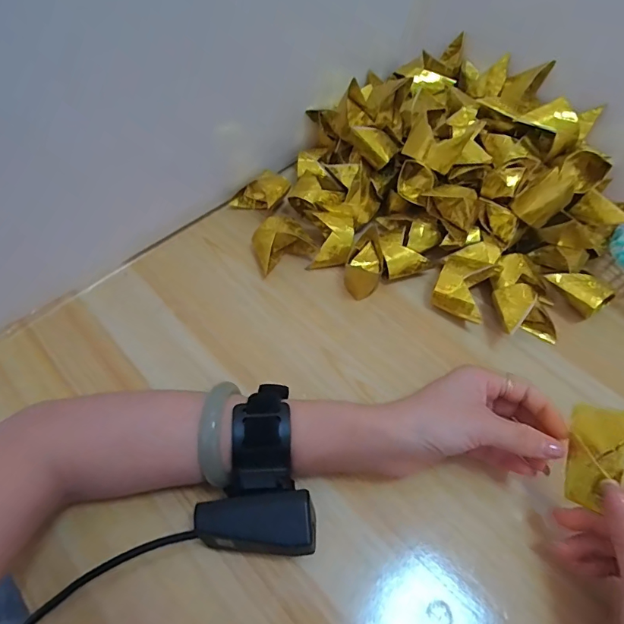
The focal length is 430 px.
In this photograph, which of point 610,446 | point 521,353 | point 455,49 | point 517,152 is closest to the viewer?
point 610,446

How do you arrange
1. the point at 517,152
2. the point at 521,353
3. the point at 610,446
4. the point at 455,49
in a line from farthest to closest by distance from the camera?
the point at 455,49 > the point at 517,152 > the point at 521,353 > the point at 610,446

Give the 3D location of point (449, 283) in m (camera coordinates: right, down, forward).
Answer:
(0.119, -0.025, 0.373)

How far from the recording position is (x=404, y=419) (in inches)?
10.28

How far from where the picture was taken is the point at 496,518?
0.303 metres

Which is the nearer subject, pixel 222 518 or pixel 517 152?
pixel 222 518

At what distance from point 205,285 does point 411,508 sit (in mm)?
254

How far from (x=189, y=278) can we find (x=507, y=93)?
384 millimetres

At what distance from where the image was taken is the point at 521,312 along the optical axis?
0.357 meters

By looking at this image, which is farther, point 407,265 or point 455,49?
point 455,49

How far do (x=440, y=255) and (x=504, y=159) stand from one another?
11.2 cm

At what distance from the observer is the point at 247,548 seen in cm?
25.2

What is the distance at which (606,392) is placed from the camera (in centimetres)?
34.1

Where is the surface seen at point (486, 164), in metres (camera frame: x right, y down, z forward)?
(0.170, -0.143, 0.419)

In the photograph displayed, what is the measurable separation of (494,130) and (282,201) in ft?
0.763

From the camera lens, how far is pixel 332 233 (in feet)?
1.320

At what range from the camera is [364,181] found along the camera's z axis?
424 mm

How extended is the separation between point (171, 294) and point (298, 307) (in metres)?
0.116

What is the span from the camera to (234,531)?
9.88 inches

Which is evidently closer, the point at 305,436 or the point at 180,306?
the point at 305,436

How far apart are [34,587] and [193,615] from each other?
0.099 m

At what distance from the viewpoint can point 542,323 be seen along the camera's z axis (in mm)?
373

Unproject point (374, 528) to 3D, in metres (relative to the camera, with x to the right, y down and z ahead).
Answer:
(0.044, 0.151, 0.301)
